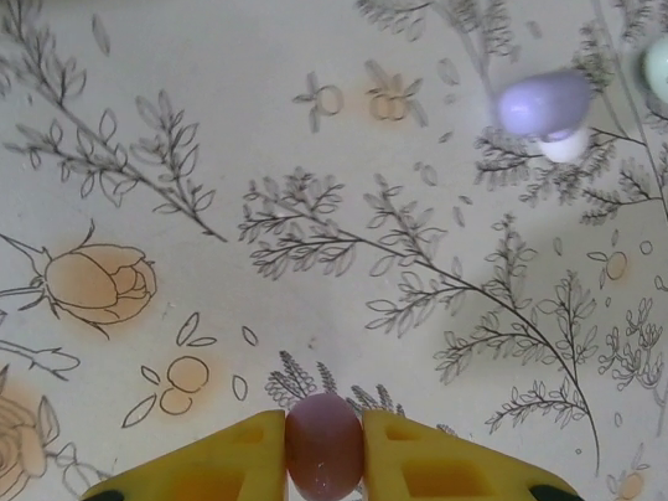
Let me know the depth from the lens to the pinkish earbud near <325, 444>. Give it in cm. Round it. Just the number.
8

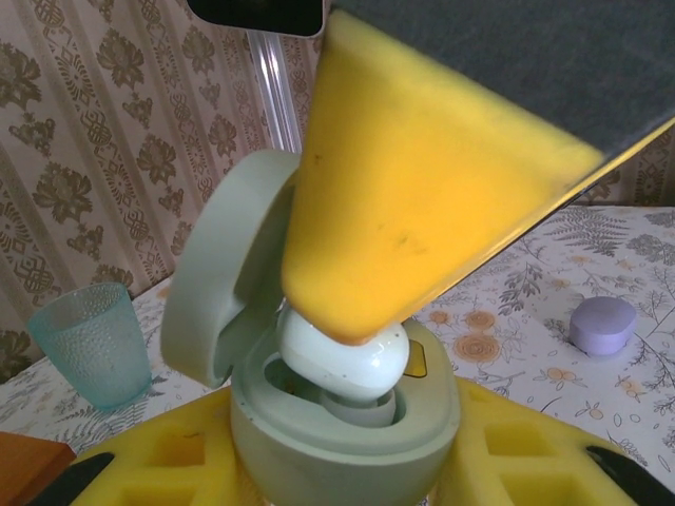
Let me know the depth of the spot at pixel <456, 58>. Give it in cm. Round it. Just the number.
4

